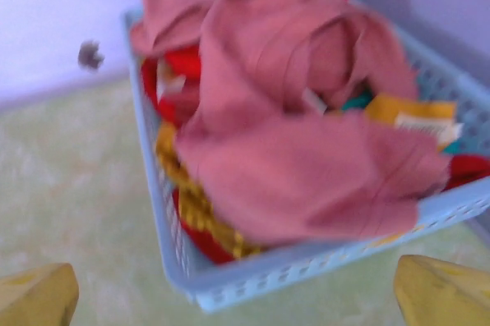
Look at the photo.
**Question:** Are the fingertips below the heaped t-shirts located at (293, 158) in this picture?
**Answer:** yes

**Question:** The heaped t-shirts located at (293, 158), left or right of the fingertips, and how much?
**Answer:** right 31 mm

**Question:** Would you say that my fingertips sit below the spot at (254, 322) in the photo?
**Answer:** no

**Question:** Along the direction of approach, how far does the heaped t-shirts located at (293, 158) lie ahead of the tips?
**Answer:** 78 mm

